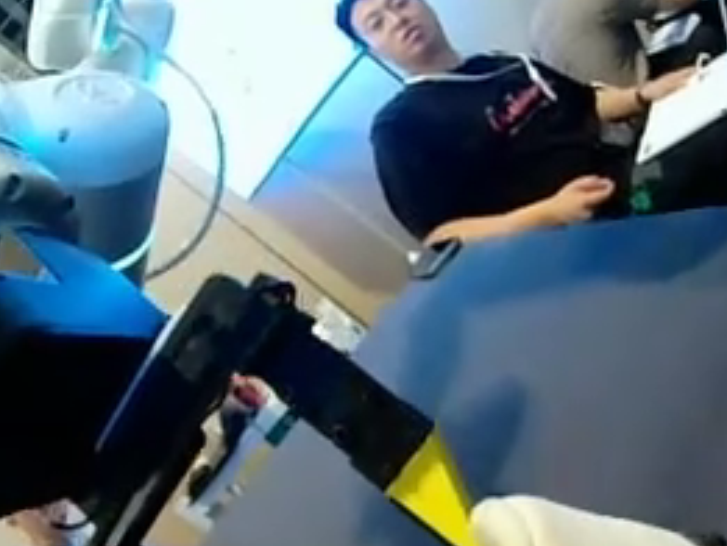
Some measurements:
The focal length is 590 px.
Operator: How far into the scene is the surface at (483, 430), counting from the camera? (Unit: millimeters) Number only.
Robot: 405
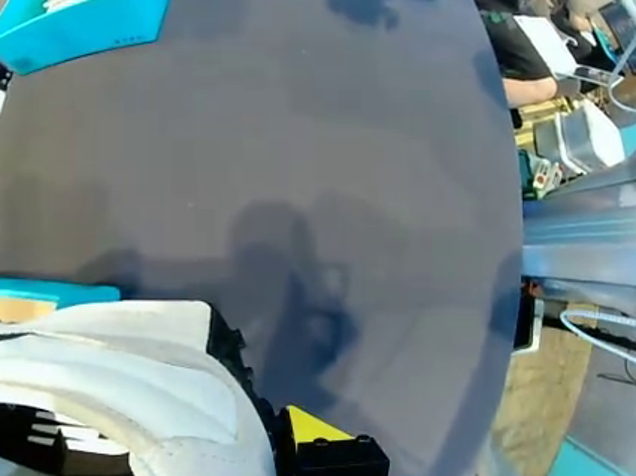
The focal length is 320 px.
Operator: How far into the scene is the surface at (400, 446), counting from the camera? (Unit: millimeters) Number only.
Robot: 419
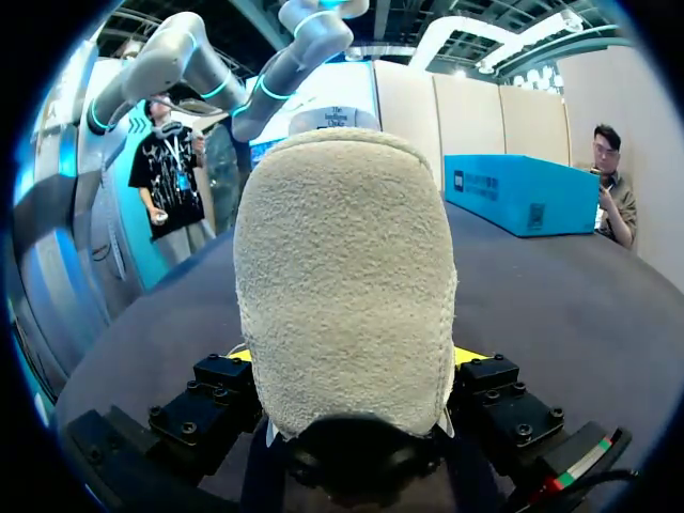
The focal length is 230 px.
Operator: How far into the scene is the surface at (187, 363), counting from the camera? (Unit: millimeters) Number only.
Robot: 132
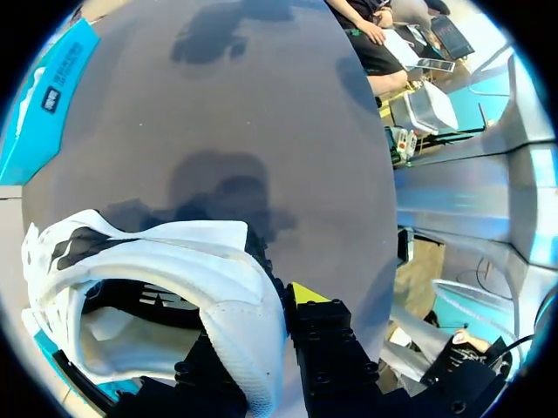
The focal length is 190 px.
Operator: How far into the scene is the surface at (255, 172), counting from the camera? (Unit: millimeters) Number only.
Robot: 232
